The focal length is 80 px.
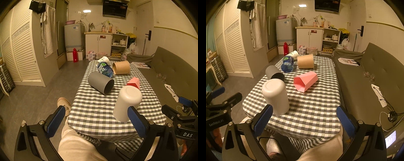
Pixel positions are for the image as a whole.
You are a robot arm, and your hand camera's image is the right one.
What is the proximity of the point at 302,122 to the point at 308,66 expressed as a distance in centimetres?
30.0

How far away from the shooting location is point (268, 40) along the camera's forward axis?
1.49 meters

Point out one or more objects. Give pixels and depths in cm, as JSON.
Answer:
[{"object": "pink faceted cup", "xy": [305, 81], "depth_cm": 27.4}, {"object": "blue plastic bottle", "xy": [287, 64], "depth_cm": 38.2}, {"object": "dark grey cylindrical cup", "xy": [274, 73], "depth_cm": 28.7}, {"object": "grey-and-white checked table", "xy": [315, 99], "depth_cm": 27.8}, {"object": "brown paper cup", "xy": [305, 61], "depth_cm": 40.2}]

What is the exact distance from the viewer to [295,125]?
0.20m

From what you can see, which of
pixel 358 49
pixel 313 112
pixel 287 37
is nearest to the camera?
pixel 313 112

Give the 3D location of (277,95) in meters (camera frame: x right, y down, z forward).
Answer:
(-0.067, 0.030, 0.176)

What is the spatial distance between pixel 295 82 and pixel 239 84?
1.43 metres

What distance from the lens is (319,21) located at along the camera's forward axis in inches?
67.78

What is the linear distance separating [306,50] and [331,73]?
1.77 m

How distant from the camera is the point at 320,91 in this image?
0.31 m

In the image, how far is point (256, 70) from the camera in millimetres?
1260

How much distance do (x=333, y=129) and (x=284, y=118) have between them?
15.6 cm

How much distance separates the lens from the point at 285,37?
69.22 inches

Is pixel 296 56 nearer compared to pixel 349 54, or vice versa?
pixel 296 56

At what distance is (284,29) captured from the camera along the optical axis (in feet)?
5.26

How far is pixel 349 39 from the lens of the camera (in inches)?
64.24

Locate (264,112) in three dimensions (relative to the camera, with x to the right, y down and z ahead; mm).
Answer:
(-50, 37, 79)

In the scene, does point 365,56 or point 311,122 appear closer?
point 311,122
